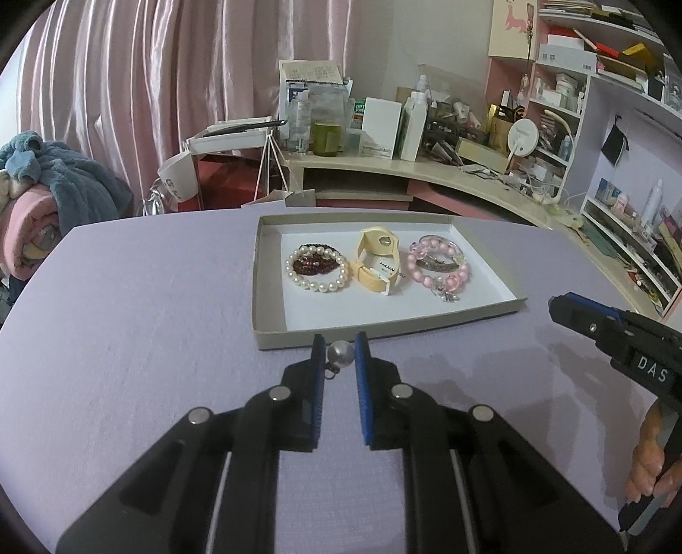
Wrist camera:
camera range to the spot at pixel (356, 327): 8.4 inches
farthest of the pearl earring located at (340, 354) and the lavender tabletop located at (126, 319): the lavender tabletop
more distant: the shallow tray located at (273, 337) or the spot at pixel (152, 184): the spot at pixel (152, 184)
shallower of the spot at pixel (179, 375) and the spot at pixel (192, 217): the spot at pixel (179, 375)
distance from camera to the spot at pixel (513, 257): 14.9 inches
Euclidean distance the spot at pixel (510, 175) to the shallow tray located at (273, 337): 41.7 inches
